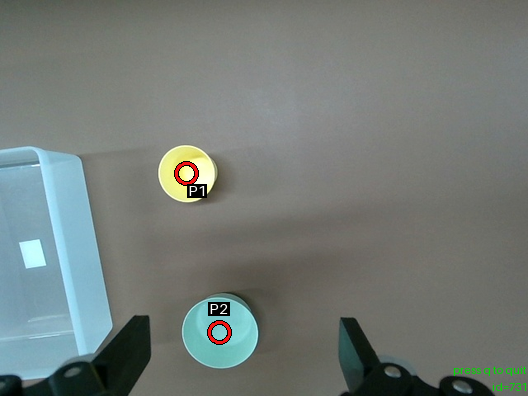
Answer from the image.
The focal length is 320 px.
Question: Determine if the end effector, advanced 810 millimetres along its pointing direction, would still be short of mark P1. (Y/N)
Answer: N

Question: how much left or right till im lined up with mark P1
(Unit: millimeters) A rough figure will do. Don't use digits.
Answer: one hundred seventeen millimetres to the left

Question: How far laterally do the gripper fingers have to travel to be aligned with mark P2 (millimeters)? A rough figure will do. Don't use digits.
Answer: seventy-two millimetres to the left

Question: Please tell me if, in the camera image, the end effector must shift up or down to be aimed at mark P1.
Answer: up

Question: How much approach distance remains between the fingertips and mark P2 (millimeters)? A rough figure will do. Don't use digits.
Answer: three hundred sixty-nine millimetres

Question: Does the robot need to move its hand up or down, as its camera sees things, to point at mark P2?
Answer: down

